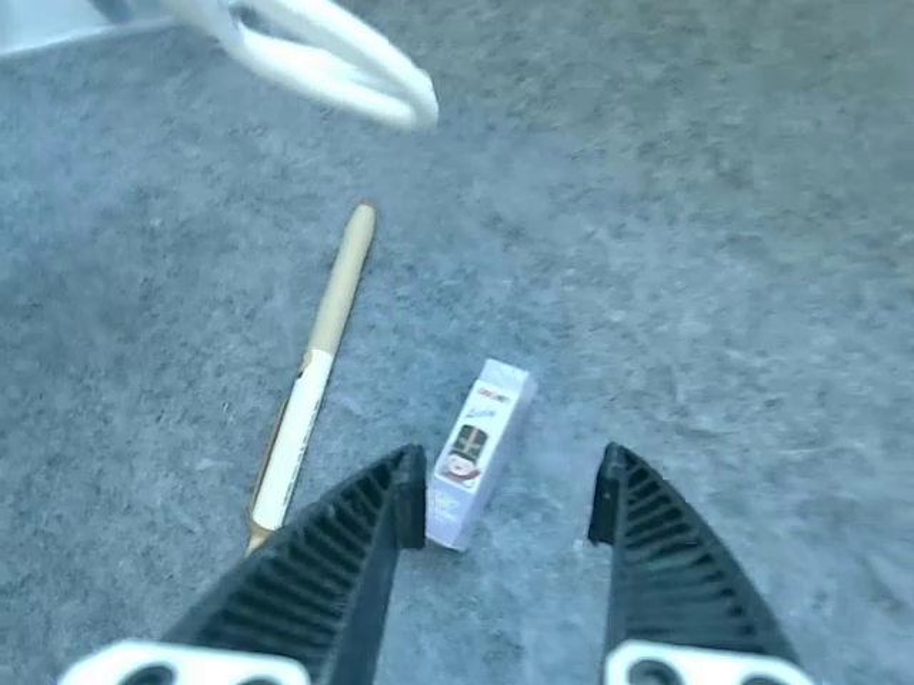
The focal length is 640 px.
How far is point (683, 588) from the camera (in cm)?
8.9
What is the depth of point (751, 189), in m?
0.23
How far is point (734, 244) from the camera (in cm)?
22.4
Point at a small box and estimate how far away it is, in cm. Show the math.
Position in the image: (480, 443)
Edge pixels: (434, 541), (517, 369)
Span in pixels = √((517 - 434)² + (541 - 369)²) = 191 px
Actual span ≈ 6.0 cm
Distance = focal length · actual span / span in pixels = 640 · 6.0 / 191 = 20.1 cm
